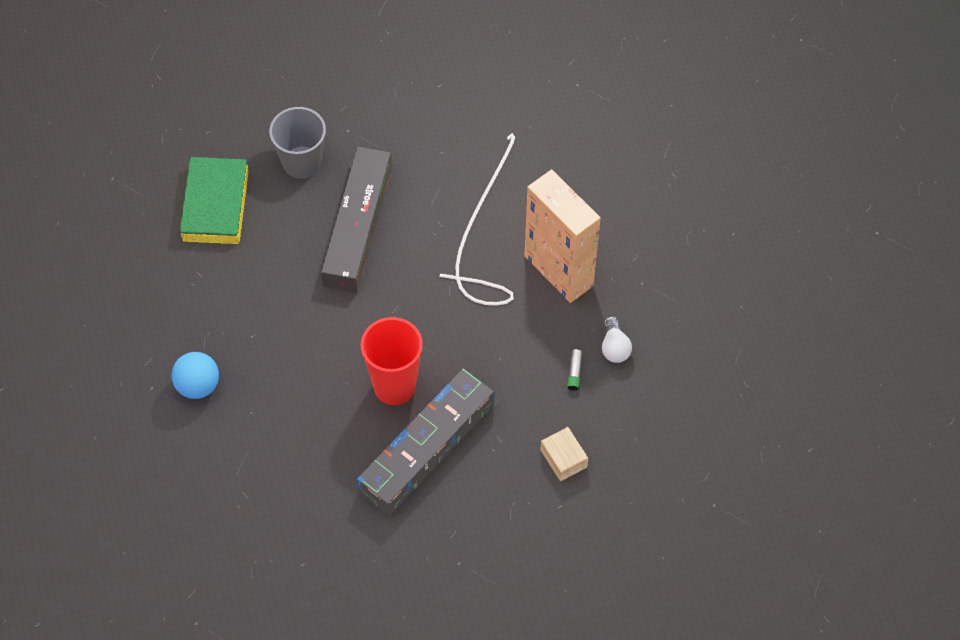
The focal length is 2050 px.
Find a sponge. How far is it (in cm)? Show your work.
Position in the image: (214, 200)
Opposite edges: (185, 196), (243, 204)
Apparent span = sqrt((243 - 185)^2 + (204 - 196)^2) = 59 px
True span ≈ 7.6 cm
Depth = focal length * true span / apparent span = 2050 * 7.6 / 59 = 264.1 cm
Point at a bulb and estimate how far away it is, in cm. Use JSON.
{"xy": [615, 342], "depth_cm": 249.3}
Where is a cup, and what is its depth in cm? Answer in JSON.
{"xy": [392, 353], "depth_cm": 248.1}
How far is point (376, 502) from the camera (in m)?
2.416
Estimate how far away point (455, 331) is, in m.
2.540
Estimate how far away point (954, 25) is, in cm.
276.6
